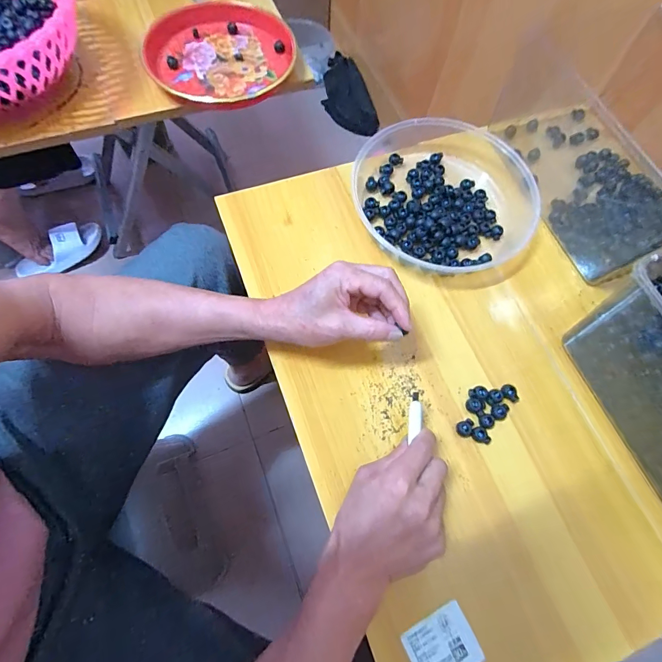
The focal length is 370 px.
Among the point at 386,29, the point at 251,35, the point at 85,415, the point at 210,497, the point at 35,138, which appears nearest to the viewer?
the point at 85,415

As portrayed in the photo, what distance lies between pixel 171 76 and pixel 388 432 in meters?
0.592

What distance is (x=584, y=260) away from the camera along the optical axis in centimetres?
47.5

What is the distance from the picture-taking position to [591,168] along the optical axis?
20.70 inches

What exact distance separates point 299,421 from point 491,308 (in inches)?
10.31

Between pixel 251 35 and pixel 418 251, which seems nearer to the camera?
pixel 418 251

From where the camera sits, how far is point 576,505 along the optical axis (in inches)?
14.49

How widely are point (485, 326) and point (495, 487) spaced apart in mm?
174

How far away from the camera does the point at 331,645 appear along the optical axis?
0.928 ft

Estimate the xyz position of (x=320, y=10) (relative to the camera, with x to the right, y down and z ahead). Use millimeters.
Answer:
(-36, -1133, 1322)

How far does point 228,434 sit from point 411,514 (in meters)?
0.633

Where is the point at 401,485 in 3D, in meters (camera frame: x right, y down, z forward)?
(0.057, 0.124, 0.302)

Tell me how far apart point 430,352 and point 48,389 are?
1.398 feet

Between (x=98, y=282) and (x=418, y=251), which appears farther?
(x=418, y=251)

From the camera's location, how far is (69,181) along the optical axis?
3.561 feet

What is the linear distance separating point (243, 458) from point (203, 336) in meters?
0.551

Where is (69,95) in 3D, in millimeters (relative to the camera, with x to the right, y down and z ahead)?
(-374, -336, 535)

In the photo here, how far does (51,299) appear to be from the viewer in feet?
1.100

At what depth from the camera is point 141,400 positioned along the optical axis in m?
0.440

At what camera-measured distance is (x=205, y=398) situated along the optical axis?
912 millimetres

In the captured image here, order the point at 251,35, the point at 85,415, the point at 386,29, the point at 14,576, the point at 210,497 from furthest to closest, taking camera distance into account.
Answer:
the point at 386,29
the point at 210,497
the point at 251,35
the point at 85,415
the point at 14,576

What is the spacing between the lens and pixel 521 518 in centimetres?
36.3

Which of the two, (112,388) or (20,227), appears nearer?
(112,388)
